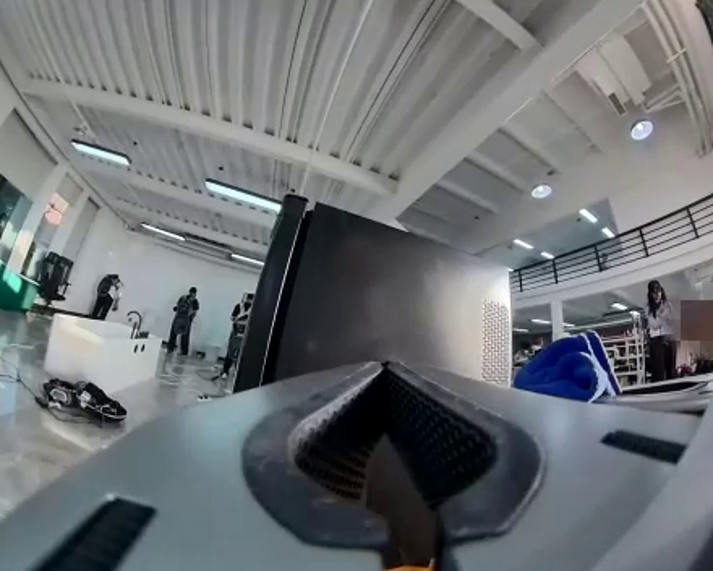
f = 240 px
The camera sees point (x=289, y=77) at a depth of 1.5 m.
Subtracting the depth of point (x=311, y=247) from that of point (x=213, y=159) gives 2.5 m.
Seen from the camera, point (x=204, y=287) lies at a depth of 4.5 m.
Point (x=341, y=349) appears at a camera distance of 0.3 m.
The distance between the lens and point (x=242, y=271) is 4.8 m.
